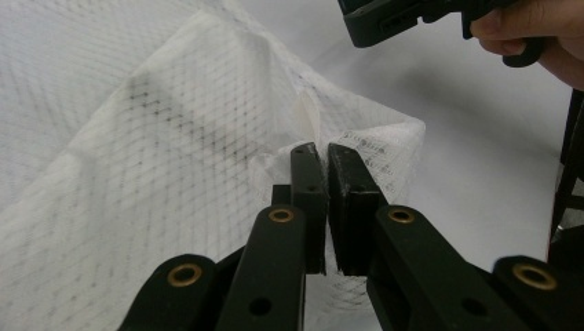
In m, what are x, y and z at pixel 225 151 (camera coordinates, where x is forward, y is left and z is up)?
(0.176, 0.039, 0.009)

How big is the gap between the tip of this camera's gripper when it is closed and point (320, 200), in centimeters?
2.7

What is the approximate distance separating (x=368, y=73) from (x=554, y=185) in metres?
0.196

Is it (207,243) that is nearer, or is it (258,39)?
(207,243)

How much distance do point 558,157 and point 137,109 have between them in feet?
1.194

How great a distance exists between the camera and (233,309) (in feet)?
0.166

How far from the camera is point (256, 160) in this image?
0.570ft

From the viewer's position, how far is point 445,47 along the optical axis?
30.4 centimetres

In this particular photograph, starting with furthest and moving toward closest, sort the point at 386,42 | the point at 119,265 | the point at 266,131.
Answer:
the point at 386,42 → the point at 266,131 → the point at 119,265

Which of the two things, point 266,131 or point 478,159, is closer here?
point 266,131

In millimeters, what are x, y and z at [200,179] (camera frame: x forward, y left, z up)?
(164, 50, -8)

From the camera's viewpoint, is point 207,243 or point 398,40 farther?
point 398,40

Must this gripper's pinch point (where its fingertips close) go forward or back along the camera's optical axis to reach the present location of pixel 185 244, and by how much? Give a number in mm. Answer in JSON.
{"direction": "forward", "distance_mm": 35}

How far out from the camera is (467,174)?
236mm

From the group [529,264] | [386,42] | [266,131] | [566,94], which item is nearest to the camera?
[529,264]

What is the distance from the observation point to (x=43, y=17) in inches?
7.03

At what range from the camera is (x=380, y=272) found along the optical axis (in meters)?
0.079

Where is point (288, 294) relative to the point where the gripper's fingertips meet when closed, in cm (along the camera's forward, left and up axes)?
(-5.8, 1.0, -2.1)

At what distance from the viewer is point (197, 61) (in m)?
0.195

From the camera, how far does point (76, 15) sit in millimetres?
187

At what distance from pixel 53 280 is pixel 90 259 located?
0.014 m

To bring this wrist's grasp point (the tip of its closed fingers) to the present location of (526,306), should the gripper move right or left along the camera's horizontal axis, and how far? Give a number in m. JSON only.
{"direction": "right", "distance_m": 0.033}

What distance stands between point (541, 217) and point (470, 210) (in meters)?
0.075

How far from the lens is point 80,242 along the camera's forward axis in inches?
5.27

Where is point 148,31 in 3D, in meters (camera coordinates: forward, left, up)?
(0.199, 0.096, 0.090)

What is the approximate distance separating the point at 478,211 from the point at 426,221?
18.4 centimetres

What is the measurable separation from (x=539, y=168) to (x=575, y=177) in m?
0.046
